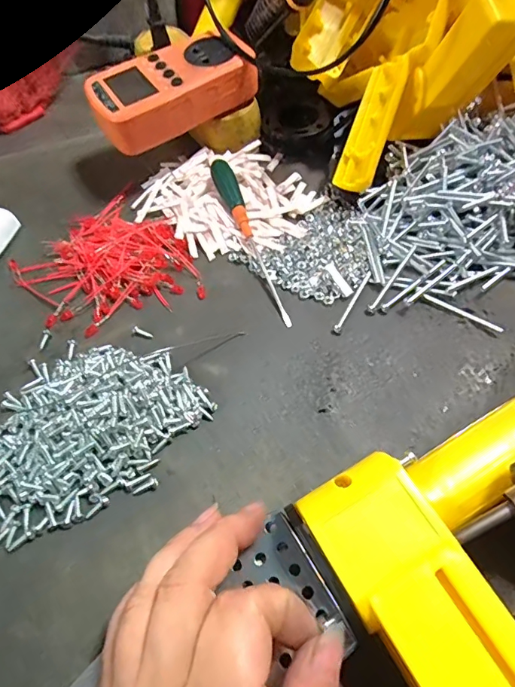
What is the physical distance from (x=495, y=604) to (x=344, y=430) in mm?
108

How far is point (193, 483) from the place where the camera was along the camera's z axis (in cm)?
23.9

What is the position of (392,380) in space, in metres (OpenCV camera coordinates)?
(0.082, 0.022, 0.266)

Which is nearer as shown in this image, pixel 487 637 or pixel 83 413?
pixel 487 637

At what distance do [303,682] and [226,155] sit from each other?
1.160ft

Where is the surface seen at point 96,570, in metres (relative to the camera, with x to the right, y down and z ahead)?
(-0.079, 0.111, 0.216)

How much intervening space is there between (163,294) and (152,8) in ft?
0.892

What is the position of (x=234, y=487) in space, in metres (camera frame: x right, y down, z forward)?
(-0.012, 0.078, 0.237)

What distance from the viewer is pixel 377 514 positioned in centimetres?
17.9

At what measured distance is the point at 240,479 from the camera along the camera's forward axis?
24.0 cm

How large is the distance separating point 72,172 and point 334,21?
0.254m

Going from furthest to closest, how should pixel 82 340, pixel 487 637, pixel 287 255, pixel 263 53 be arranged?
pixel 263 53
pixel 287 255
pixel 82 340
pixel 487 637

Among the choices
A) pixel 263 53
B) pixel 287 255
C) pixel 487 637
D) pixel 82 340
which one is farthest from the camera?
pixel 263 53

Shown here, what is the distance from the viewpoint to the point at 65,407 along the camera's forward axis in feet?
0.813

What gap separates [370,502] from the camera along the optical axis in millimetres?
182

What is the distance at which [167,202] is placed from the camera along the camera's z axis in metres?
0.352

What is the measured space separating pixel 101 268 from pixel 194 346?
9.3 cm

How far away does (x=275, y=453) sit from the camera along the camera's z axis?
0.812 feet

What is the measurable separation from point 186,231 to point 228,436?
0.533 ft

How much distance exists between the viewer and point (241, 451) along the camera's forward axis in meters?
0.249

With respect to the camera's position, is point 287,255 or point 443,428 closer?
point 443,428

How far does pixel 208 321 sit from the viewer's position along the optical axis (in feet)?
0.977
